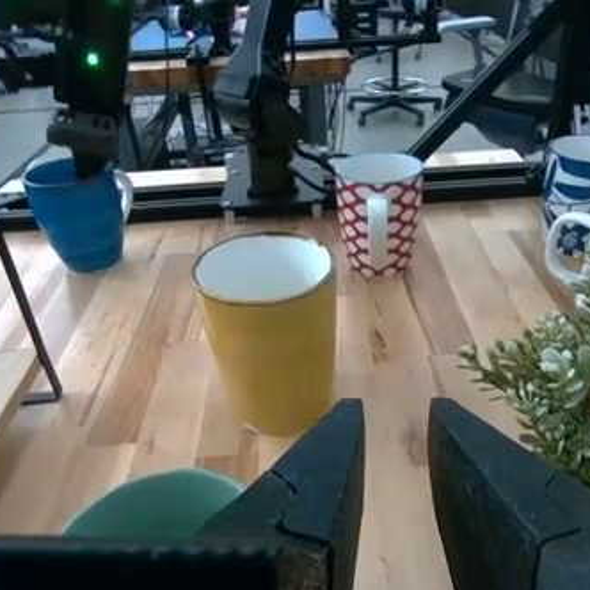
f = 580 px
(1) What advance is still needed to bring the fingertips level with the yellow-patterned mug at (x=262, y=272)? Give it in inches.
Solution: approximately 10.9 in
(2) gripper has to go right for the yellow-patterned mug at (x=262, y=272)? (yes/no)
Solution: no
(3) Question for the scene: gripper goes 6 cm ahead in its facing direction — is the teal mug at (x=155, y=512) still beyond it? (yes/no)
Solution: yes
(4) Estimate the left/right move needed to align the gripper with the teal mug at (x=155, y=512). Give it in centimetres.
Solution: 9.8 cm to the left
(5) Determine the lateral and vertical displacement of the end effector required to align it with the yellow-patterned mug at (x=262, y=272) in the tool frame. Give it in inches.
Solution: 2.8 in to the left; 1.7 in down
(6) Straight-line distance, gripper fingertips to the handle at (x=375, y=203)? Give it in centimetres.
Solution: approximately 41.8 cm
